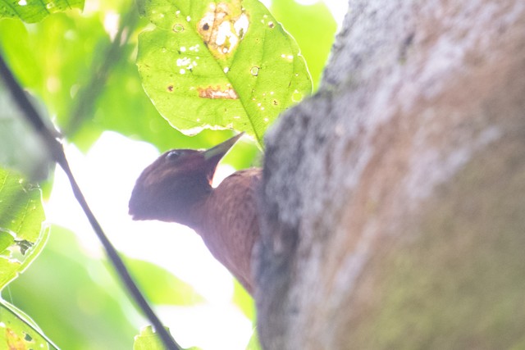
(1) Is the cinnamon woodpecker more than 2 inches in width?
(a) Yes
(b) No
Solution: (a) Yes
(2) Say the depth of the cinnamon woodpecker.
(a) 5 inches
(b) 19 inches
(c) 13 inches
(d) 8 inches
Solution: (b) 19 inches
